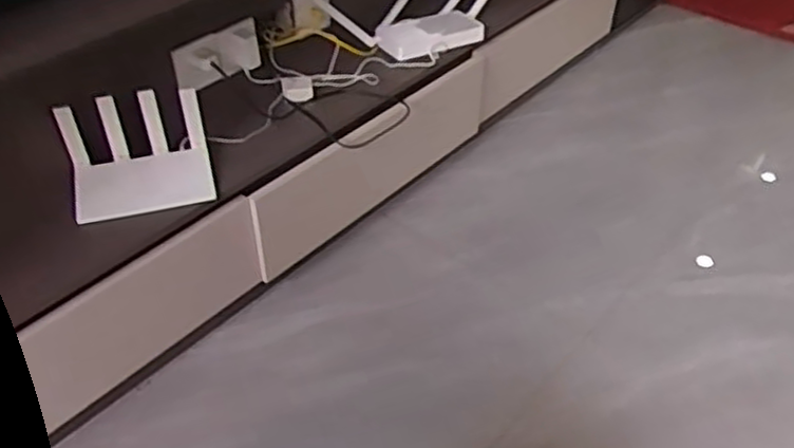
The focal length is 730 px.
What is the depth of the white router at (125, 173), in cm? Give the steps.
Edge pixels: (72, 164), (206, 139)
Physical size ≈ 21.1 cm
Size in pixels = √((206 - 72)² + (164 - 139)²) = 136 px
Distance = focal length · physical size / size in pixels = 730 · 21.1 / 136 = 113.3 cm
